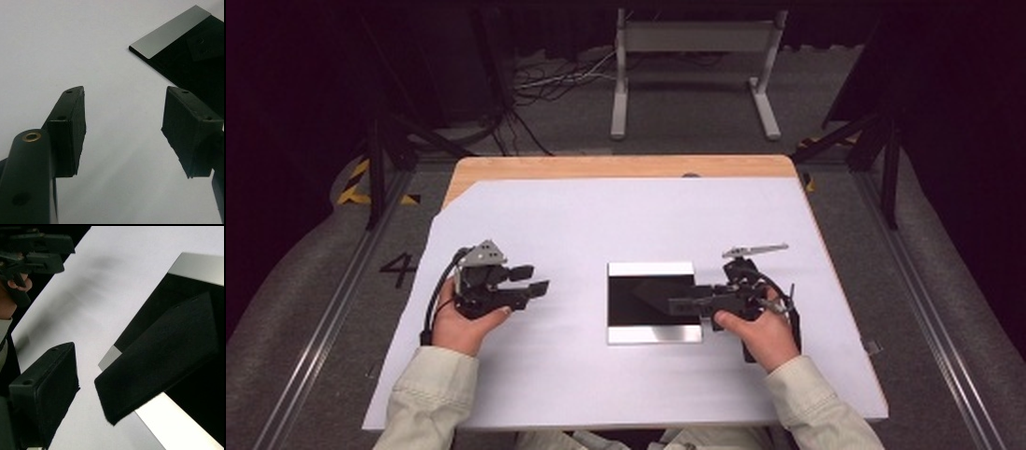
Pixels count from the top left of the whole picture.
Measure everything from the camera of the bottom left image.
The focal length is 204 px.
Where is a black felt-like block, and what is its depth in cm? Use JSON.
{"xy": [158, 356], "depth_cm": 9.6}
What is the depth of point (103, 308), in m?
0.282
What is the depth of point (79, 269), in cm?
40.1
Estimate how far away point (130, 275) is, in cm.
27.6
